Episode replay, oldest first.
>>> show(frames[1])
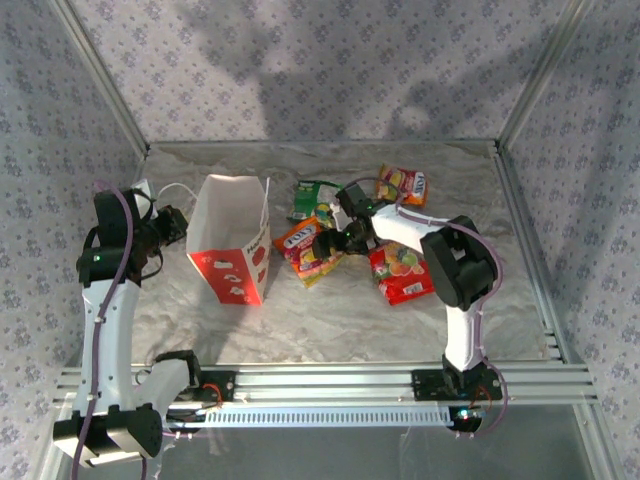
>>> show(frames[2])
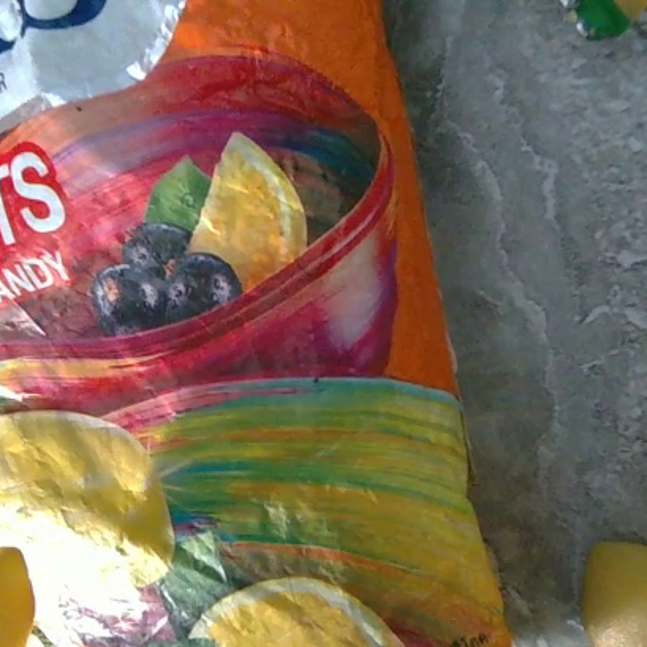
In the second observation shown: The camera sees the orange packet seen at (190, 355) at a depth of 0.08 m.
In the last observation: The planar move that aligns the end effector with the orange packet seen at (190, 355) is 0.02 m left and 0.03 m up.
